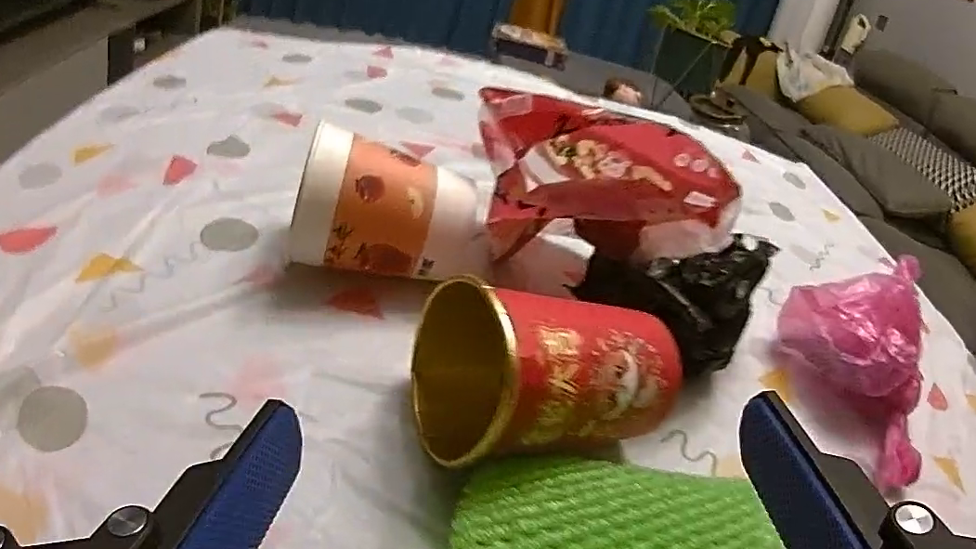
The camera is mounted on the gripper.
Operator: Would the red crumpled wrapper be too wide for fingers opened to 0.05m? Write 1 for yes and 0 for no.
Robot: 1
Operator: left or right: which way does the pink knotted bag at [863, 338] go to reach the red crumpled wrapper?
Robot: left
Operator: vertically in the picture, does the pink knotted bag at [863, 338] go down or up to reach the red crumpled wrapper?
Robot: up
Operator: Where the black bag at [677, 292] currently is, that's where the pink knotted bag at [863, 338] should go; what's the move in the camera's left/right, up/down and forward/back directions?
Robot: left: 0.117m / up: 0.030m / back: 0.026m
